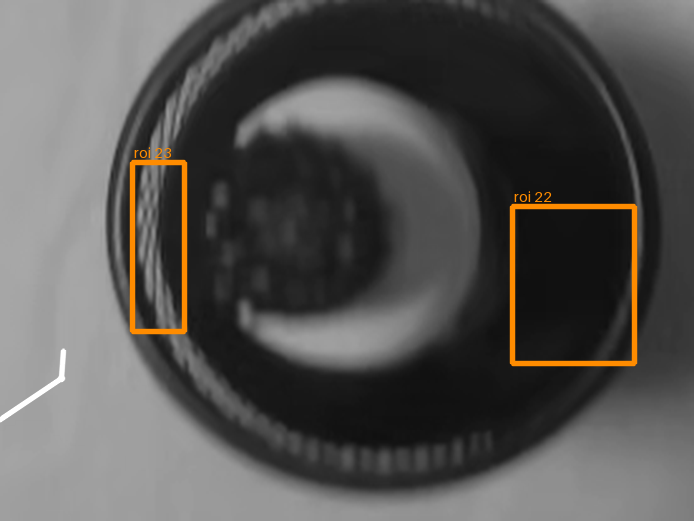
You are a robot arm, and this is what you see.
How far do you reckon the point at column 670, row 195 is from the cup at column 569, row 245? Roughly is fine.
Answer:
8 cm
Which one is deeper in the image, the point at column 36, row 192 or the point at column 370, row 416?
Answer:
The point at column 36, row 192
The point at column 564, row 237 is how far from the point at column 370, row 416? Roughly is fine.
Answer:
5 cm
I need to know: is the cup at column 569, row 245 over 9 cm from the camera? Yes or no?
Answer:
Yes
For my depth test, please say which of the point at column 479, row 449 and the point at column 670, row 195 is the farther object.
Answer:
The point at column 670, row 195
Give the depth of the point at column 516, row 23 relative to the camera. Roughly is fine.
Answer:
21 cm
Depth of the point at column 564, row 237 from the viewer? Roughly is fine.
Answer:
22 cm
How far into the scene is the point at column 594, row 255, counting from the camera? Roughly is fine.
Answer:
21 cm
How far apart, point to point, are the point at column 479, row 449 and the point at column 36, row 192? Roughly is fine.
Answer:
16 cm
